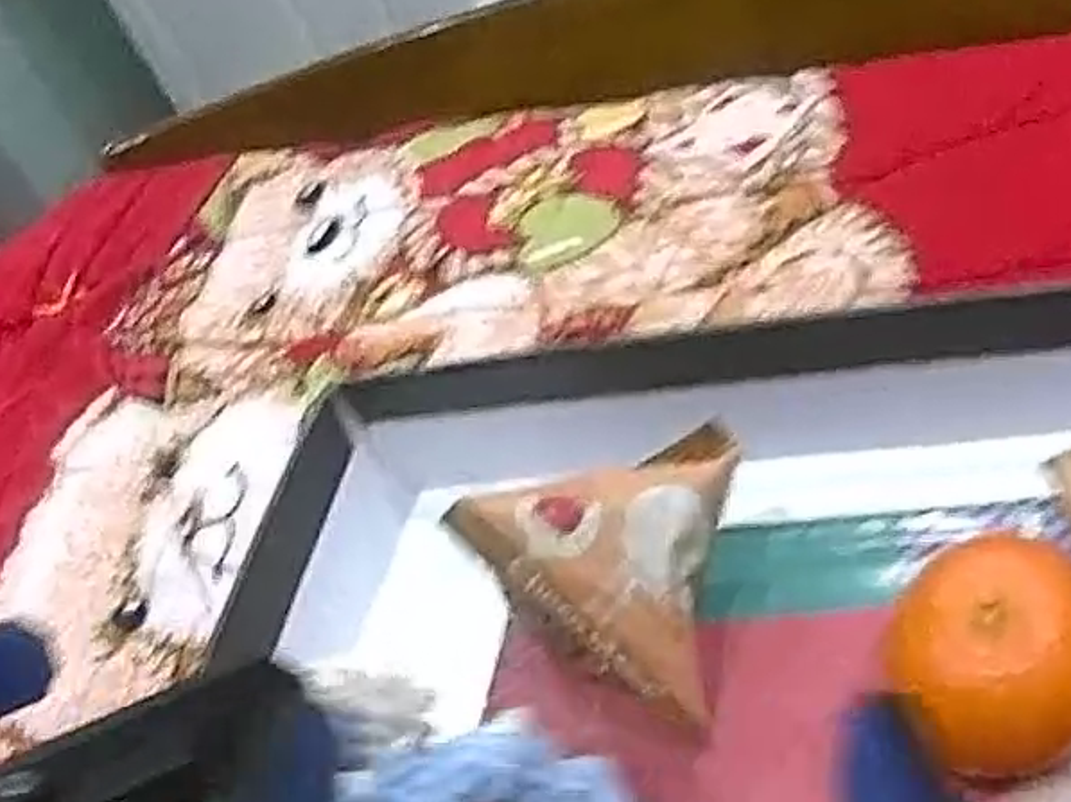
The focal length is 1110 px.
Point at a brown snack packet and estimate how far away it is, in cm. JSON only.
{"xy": [601, 555], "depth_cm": 19.0}
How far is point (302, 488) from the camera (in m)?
0.240
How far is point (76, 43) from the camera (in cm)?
183.1
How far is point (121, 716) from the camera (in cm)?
12.4
